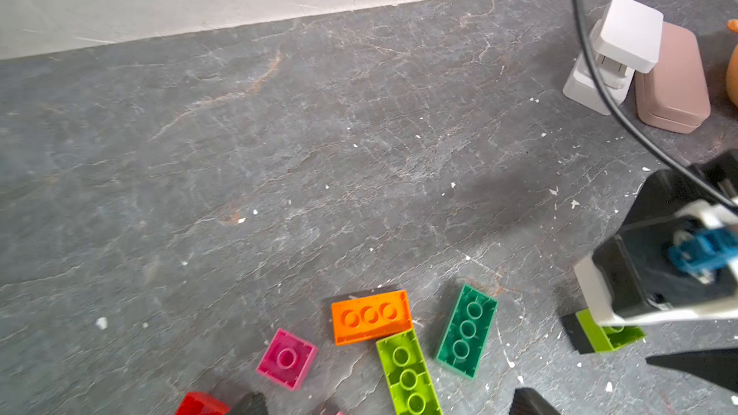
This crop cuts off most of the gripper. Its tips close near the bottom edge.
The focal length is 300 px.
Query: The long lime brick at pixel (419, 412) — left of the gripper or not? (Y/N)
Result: N.
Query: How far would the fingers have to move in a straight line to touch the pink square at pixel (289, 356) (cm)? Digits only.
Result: 15.5
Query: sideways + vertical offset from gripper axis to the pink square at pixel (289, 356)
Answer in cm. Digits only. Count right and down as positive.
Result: [-7.7, 8.7]
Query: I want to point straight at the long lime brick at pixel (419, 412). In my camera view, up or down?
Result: down
